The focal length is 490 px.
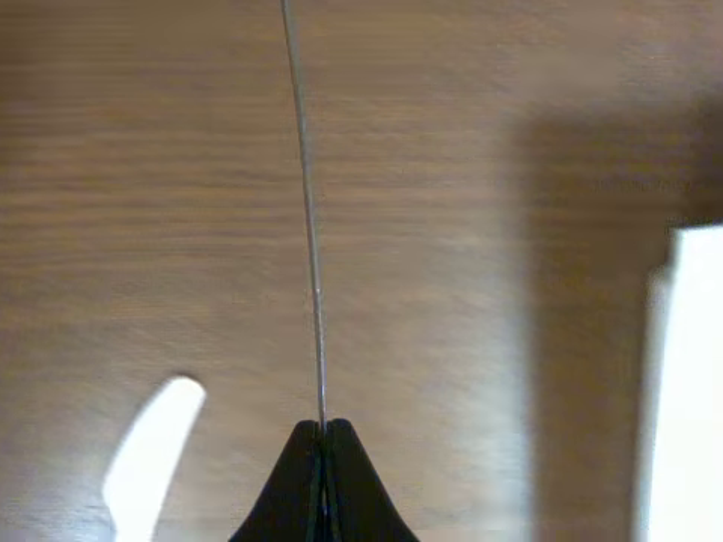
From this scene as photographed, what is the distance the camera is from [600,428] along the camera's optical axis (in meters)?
0.241

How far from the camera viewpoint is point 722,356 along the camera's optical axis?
0.236m

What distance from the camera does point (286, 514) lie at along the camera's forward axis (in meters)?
0.060

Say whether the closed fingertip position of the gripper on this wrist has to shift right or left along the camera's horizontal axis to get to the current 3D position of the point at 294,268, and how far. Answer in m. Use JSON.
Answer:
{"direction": "left", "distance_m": 0.021}

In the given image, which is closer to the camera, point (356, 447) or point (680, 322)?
point (356, 447)

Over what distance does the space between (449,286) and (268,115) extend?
104 mm

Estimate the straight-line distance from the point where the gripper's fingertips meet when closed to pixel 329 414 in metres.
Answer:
0.133

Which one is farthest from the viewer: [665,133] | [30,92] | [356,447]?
[665,133]

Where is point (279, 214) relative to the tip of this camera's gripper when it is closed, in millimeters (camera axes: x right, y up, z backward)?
(-26, 57, -104)

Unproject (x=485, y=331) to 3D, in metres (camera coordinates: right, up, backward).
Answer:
(0.055, -0.027, -0.222)

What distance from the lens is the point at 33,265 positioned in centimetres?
19.2

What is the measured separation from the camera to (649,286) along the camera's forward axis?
225 millimetres

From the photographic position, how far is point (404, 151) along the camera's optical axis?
198 millimetres

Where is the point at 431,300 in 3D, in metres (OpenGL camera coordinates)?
(0.030, -0.013, -0.215)

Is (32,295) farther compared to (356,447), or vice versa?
(32,295)

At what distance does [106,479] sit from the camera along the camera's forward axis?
21.9 cm

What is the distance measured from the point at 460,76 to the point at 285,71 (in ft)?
0.223

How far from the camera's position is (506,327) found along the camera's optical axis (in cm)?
22.3

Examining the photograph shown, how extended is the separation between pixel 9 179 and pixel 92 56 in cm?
5.9

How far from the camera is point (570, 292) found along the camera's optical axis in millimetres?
222

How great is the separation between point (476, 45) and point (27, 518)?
29.0cm

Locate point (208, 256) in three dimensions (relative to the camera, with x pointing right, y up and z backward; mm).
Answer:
(-64, 6, -200)

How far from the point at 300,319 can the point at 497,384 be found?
96 millimetres

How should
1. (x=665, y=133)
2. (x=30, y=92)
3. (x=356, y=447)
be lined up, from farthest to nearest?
(x=665, y=133) > (x=30, y=92) > (x=356, y=447)

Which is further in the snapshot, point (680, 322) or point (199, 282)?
point (199, 282)

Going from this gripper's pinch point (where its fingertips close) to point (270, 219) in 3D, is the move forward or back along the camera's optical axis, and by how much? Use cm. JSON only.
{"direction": "forward", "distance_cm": 10.4}
